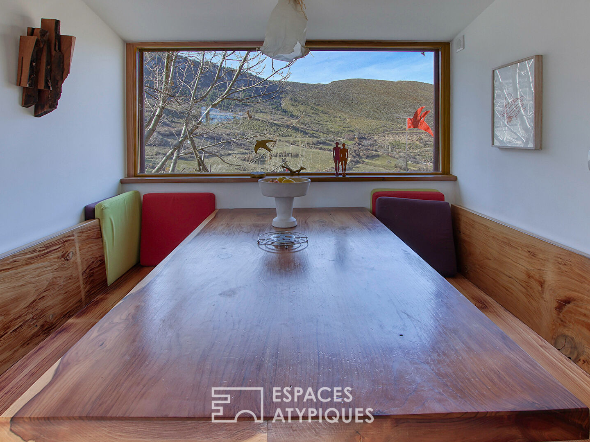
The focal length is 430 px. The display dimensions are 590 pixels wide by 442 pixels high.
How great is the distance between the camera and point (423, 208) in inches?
106

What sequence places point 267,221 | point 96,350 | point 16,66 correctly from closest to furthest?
point 96,350, point 16,66, point 267,221

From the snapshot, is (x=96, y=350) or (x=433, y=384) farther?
(x=96, y=350)

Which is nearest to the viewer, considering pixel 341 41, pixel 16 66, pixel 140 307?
pixel 140 307

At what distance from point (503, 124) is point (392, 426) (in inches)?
80.5

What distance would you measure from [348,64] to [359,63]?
0.25 feet

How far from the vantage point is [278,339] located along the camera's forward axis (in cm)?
89

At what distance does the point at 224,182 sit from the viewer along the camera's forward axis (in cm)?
298

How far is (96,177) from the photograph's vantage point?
259cm

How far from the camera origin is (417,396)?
68 centimetres

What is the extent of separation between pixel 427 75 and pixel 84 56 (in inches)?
89.3

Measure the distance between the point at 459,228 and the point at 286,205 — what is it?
50.3 inches

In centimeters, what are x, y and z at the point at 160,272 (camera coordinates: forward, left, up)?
(138, 44, -17)

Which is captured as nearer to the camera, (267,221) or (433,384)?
(433,384)

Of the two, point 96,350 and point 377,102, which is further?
point 377,102

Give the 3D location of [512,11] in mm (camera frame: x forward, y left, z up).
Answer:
(2166, -1102, 1061)

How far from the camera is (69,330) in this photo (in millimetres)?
1810

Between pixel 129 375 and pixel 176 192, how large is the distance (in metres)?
2.33

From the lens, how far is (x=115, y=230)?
2546mm

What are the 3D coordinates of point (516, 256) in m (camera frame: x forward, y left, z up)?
(2.08, -1.08, -0.17)

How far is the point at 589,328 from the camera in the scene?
1568mm

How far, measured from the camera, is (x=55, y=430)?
2.09 feet

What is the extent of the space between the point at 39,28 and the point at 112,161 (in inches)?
42.2
